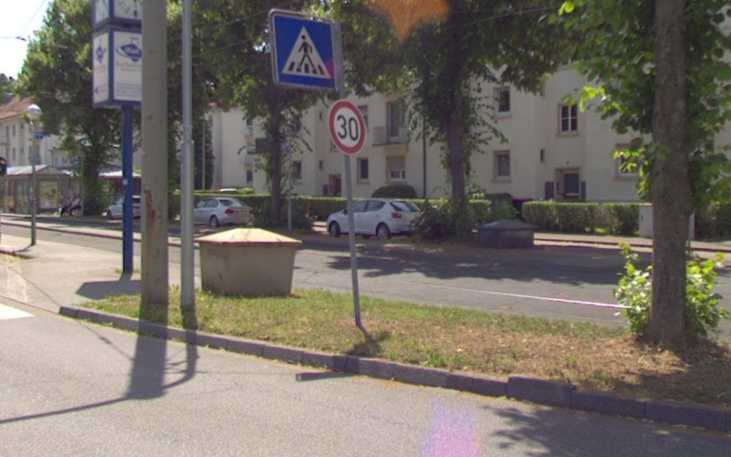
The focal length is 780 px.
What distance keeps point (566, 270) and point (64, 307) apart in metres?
11.2

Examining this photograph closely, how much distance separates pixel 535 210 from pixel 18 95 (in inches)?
1342

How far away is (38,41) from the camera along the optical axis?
44549 millimetres

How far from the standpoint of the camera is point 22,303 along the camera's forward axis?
11132 millimetres

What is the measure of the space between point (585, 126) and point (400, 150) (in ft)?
36.5

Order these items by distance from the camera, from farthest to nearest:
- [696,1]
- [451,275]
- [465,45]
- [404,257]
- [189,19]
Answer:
[465,45] > [404,257] > [451,275] > [189,19] > [696,1]

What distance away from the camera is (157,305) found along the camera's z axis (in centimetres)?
971

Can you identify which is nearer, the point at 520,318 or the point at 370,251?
the point at 520,318

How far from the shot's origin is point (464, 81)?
21722mm

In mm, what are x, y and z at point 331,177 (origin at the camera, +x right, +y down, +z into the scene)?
(-2115, -3039, 48043)

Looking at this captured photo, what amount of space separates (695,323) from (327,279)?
30.0 ft

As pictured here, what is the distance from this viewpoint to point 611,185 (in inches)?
1285

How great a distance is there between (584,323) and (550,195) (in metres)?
26.0

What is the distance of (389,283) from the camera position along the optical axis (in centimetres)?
1455

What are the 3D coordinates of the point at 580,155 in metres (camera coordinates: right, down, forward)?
(9.35, -3.13, 34.36)

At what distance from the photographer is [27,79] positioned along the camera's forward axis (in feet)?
138

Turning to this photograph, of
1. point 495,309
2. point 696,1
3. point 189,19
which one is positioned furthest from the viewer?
point 495,309

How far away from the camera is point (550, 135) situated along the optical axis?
35510mm

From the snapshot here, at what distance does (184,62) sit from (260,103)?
2175 cm

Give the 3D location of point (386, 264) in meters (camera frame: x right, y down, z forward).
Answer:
(0.50, 0.81, 18.75)

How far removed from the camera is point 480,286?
14492 millimetres

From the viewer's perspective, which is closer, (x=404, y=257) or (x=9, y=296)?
(x=9, y=296)

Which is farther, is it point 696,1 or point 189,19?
point 189,19
